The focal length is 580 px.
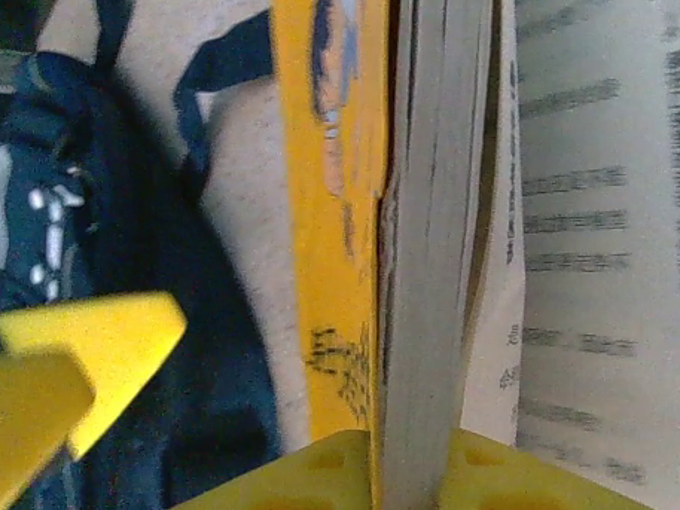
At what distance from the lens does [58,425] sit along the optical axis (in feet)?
0.44

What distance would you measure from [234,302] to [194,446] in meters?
0.06

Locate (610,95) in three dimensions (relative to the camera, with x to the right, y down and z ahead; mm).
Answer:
(54, -32, 111)

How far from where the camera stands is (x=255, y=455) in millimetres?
237

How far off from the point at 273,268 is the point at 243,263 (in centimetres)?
2.8

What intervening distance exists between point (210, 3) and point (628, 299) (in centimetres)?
23.1

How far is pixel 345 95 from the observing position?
15.0cm

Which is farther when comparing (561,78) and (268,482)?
(561,78)

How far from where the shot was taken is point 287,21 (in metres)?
0.18

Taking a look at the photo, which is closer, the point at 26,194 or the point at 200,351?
the point at 200,351

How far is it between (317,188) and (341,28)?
0.05 m

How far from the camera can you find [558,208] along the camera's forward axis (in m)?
0.12

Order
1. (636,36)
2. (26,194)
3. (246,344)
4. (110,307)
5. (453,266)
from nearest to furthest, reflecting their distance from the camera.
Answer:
(453,266), (636,36), (110,307), (246,344), (26,194)

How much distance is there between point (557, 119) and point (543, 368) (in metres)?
0.06

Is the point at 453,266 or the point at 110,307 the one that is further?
the point at 110,307

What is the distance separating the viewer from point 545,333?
0.13 m

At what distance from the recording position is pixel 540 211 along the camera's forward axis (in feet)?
0.42

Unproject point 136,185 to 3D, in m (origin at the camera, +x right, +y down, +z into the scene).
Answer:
(-0.098, -0.034, 0.292)

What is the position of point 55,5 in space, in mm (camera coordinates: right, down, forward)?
(-263, -232, 559)

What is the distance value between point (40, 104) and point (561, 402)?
37.3 cm

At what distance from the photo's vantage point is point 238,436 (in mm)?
239

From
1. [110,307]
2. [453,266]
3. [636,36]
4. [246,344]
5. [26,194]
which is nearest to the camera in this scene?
[453,266]

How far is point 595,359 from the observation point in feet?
0.39
